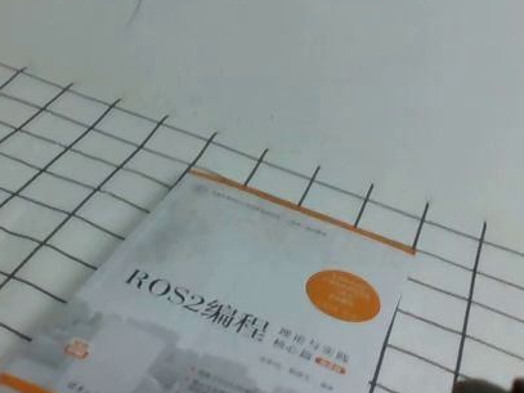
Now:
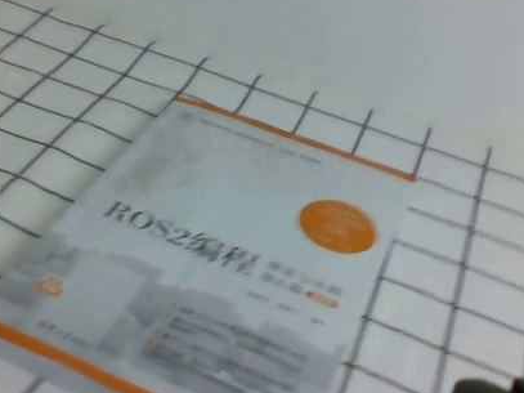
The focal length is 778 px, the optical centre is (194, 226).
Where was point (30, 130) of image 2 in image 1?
[54, 199]
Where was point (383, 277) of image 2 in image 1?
[388, 345]
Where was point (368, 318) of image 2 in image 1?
[375, 384]
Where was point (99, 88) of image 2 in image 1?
[117, 159]
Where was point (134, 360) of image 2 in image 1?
out of view
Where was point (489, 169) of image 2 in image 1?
[485, 243]
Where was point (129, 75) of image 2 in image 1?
[145, 147]
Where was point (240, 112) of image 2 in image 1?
[249, 185]
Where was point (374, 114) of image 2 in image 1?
[374, 188]
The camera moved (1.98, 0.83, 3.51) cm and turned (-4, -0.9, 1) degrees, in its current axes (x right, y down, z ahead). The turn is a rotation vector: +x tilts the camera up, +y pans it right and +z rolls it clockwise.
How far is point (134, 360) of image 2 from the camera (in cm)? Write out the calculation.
Match in image 1: out of view, so can't triangulate
Depth by eye ≈ 39.9 cm
